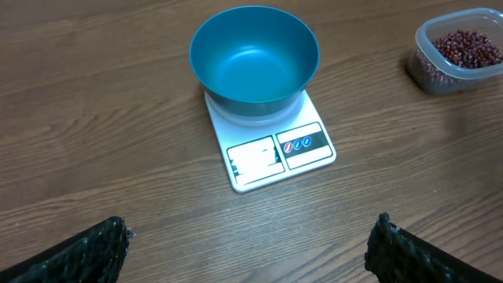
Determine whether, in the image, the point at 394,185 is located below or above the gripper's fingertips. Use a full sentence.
In the image, the point at 394,185 is above the gripper's fingertips.
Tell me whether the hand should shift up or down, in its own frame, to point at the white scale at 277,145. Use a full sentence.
To aim directly at the white scale at 277,145, the end effector must shift, in its own frame, down.
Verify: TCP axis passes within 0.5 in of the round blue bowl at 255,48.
No.
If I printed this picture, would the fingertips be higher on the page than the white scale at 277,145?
No.
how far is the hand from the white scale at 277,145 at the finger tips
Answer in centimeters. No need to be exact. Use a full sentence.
Measured from the fingertips, the white scale at 277,145 is 27 cm away.
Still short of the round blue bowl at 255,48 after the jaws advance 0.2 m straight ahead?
Yes.
